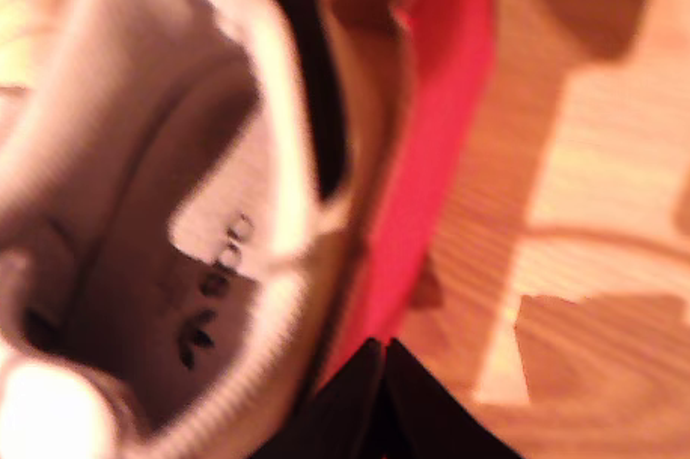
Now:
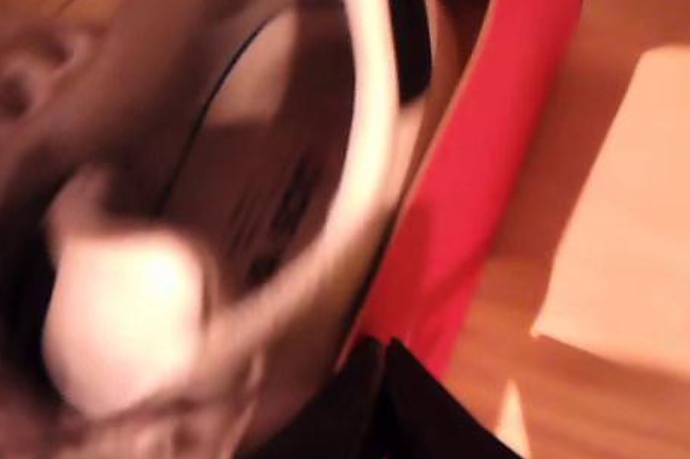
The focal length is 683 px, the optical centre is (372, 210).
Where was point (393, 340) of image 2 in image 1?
on the gripper
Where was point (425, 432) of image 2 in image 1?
on the gripper
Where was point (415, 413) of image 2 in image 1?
on the gripper
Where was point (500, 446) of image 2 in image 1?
on the gripper
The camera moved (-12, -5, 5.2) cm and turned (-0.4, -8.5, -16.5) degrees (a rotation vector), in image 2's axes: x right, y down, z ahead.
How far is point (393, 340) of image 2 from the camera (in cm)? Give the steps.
Same point in image 1: it moves with the camera, so can't triangulate
Depth ~ 12.7 cm
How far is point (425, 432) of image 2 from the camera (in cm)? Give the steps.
Same point in image 1: it moves with the camera, so can't triangulate
Depth ~ 9.3 cm
